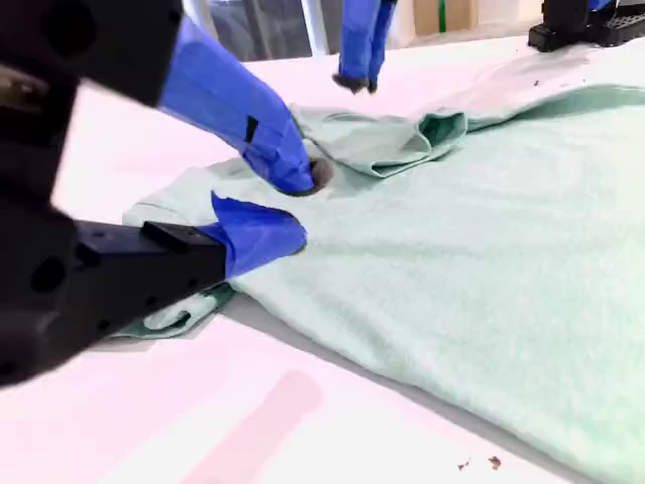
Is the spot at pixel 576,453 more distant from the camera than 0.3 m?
nope
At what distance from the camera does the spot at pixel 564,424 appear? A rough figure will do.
0.17 m
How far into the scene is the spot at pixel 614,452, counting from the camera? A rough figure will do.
0.16 m
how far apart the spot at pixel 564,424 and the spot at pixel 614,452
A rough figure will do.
0.02 m
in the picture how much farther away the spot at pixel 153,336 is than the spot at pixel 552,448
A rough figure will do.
0.10 m
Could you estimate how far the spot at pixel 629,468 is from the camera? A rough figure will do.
0.15 m
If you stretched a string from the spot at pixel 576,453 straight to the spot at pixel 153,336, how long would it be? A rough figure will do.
0.24 m
